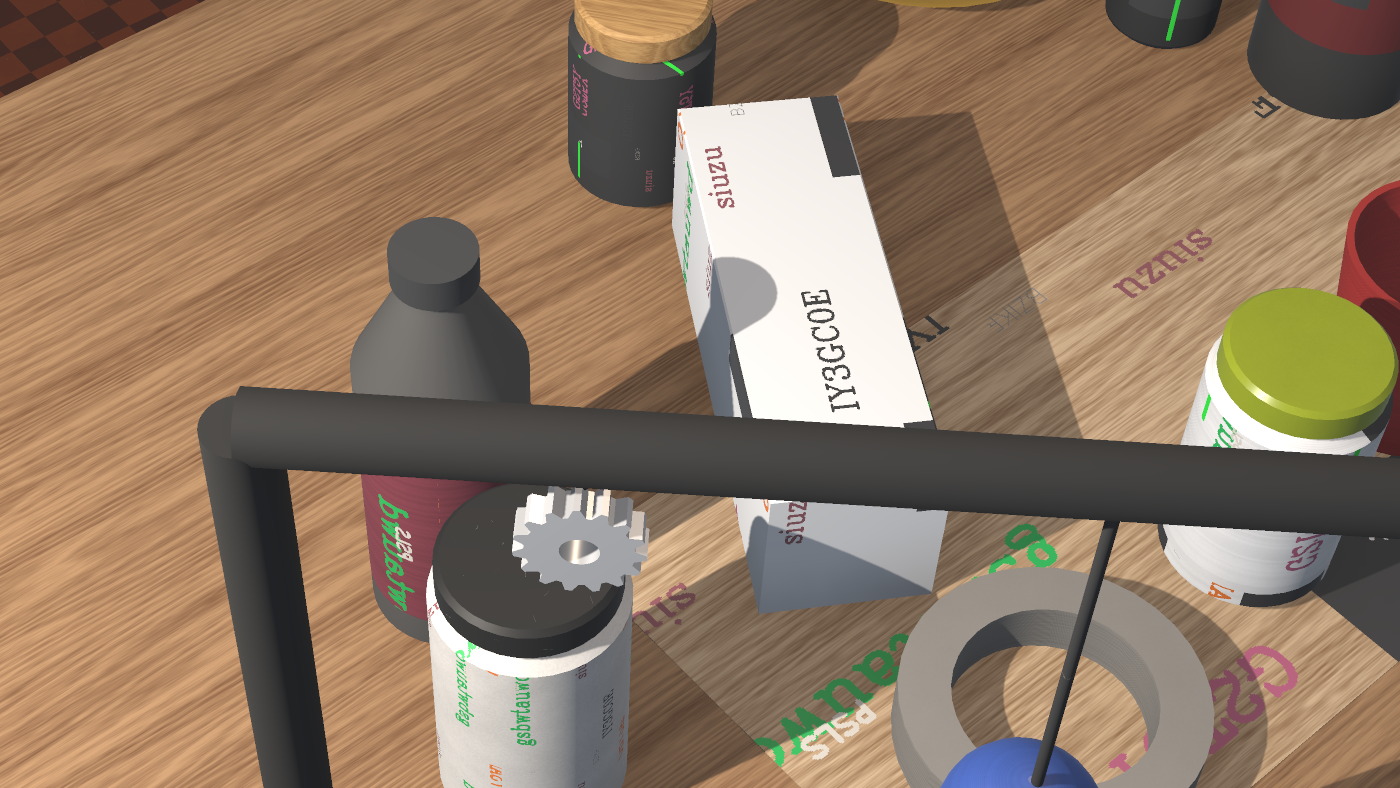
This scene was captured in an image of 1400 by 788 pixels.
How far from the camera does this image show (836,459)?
48.3 centimetres

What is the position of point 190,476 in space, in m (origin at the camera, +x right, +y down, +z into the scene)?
(-0.201, 0.033, 0.953)

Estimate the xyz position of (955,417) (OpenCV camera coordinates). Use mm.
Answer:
(104, 10, 988)

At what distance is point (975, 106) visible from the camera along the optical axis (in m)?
1.108

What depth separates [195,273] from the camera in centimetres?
102.2

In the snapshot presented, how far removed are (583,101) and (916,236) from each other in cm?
15.8

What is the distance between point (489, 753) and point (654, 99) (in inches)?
12.37

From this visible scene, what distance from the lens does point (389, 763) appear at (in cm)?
87.4

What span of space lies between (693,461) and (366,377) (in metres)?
0.350

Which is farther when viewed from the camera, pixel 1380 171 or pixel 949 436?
pixel 1380 171

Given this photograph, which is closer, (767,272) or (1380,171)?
(767,272)

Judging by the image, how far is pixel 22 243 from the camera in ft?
3.375

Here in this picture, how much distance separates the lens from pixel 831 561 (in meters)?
0.902

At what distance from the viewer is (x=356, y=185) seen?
105.9 centimetres

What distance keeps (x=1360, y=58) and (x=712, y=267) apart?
33.7 centimetres

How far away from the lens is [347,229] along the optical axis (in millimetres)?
1042

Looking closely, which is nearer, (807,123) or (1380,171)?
(807,123)
